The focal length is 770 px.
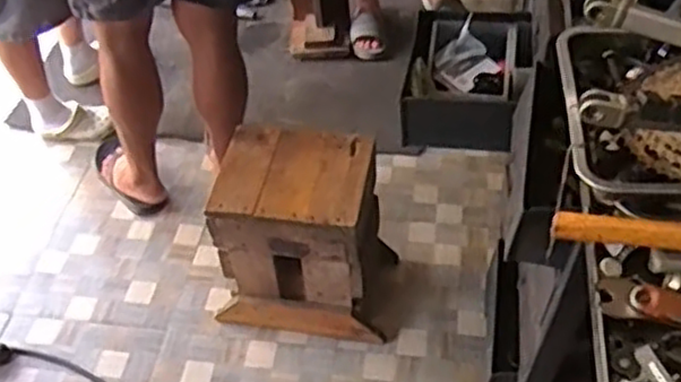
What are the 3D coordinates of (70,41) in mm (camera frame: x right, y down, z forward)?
(-793, -440, 2242)

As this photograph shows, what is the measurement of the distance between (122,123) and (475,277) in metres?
0.944

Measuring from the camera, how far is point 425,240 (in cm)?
193.0

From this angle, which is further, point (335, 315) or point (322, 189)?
point (335, 315)

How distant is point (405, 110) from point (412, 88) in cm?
4.2

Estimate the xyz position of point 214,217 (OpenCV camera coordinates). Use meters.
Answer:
(-0.247, 0.052, 1.499)

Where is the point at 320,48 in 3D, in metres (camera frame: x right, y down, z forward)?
(-0.064, -0.458, 2.466)

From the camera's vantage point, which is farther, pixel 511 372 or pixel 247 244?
pixel 247 244

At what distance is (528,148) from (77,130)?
4.950ft

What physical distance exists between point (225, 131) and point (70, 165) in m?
0.600

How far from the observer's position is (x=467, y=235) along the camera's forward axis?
76.46 inches

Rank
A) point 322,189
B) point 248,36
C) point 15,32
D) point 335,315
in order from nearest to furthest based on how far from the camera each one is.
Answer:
point 322,189 → point 335,315 → point 15,32 → point 248,36

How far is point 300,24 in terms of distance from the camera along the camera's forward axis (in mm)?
2470

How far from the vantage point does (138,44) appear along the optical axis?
171.6cm

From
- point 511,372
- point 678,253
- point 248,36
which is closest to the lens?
point 678,253

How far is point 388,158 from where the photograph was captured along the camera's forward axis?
85.13 inches

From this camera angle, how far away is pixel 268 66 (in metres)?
2.378

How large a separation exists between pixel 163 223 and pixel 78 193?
25.9cm

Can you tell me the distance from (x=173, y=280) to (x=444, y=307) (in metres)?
0.663

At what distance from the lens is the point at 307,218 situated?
1.470 metres

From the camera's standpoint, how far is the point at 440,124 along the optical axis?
1488 mm

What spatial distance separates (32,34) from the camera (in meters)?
1.922

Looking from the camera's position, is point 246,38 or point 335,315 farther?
point 246,38
